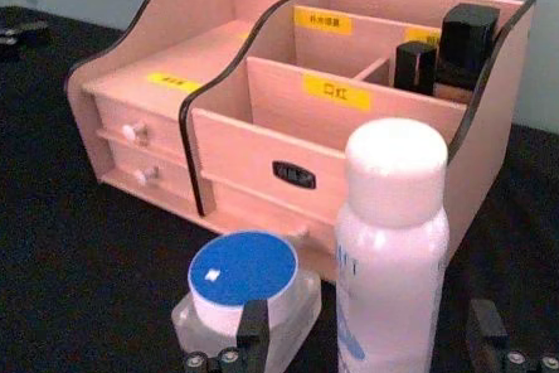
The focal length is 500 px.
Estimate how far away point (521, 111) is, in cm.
48.1
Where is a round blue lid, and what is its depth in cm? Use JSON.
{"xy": [238, 269], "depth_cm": 24.4}
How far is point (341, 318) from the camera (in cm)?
21.0
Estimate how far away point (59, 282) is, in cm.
31.1
